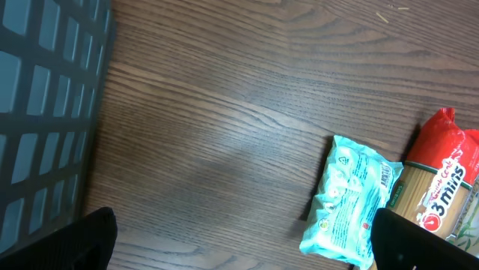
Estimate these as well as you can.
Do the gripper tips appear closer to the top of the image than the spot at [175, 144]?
no
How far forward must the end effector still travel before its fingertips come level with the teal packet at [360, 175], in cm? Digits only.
13.5
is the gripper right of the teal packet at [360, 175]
no
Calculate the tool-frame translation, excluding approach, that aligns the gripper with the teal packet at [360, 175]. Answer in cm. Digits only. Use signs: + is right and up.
[12.3, -7.4]
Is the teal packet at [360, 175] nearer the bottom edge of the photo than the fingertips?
no
